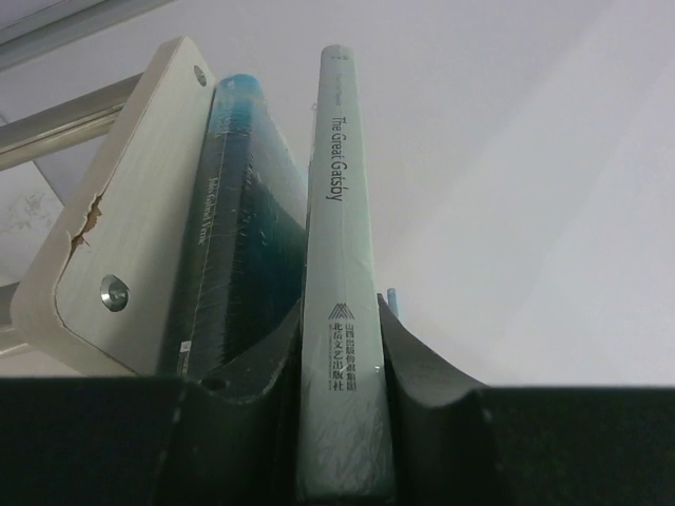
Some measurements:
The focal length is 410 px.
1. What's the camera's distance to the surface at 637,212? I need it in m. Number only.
0.546
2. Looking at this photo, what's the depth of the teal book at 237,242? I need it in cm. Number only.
17.5
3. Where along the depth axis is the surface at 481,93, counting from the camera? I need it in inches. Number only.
18.8
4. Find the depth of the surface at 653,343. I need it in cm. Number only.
65.6
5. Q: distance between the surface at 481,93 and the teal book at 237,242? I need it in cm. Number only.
41.0
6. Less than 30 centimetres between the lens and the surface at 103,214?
Yes.
